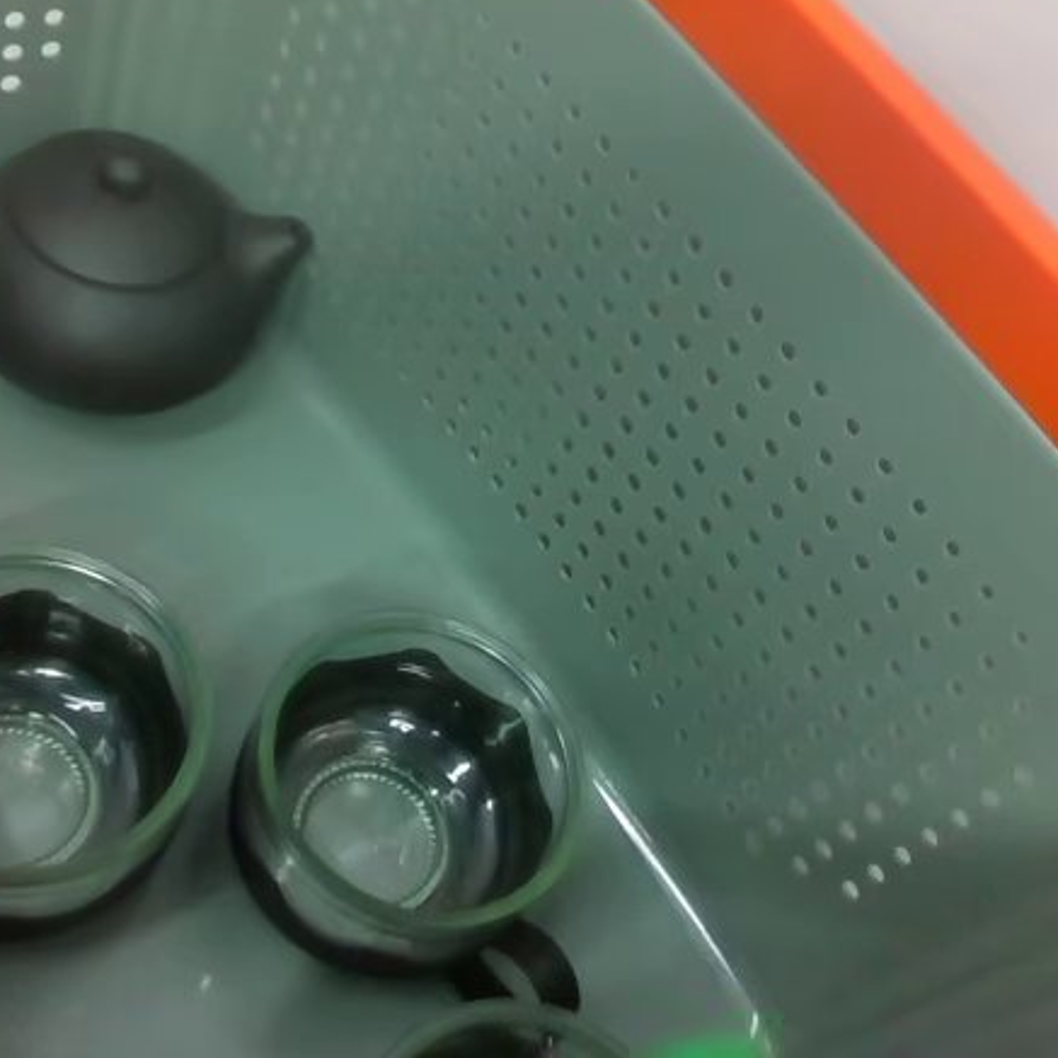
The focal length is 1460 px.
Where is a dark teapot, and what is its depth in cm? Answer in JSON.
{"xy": [100, 299], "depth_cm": 36.8}
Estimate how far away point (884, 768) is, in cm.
32.4
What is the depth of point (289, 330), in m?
0.428
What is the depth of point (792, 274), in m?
0.299
